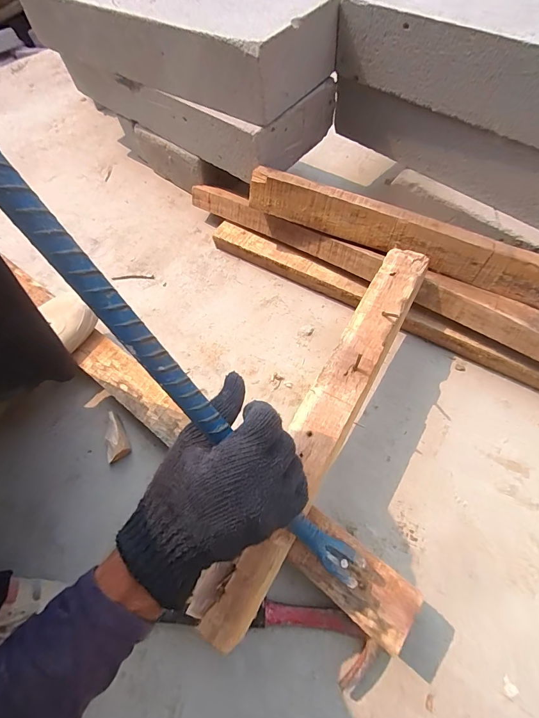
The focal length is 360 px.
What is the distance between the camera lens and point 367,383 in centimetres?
40.1

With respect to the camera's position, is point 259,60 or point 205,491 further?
point 259,60

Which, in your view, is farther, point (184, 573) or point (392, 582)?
point (392, 582)

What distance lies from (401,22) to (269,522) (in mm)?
616

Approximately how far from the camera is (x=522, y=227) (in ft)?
1.649

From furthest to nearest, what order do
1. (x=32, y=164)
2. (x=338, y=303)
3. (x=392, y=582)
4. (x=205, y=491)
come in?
(x=32, y=164)
(x=338, y=303)
(x=392, y=582)
(x=205, y=491)

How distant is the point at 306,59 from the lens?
19.10 inches

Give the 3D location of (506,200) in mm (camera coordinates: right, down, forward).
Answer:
(348, -236, 505)

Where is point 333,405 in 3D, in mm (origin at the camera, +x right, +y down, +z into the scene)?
(68, 46, 393)

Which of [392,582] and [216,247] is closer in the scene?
[392,582]

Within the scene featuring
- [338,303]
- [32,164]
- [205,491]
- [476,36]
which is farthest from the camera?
[32,164]

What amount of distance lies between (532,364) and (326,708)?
440mm

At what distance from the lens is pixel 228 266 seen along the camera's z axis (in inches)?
25.38

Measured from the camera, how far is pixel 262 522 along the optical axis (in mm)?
257

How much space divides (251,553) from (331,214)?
0.435 metres

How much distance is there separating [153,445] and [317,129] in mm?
582

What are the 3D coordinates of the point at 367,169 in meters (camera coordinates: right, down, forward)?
(0.219, -0.427, 0.760)

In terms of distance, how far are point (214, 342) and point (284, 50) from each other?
0.421 meters

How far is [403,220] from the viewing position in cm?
48.3

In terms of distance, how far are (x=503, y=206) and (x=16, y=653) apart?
70.1 cm

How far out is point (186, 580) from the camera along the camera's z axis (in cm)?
26.4

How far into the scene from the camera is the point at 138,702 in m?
0.402

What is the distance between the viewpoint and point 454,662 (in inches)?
15.28
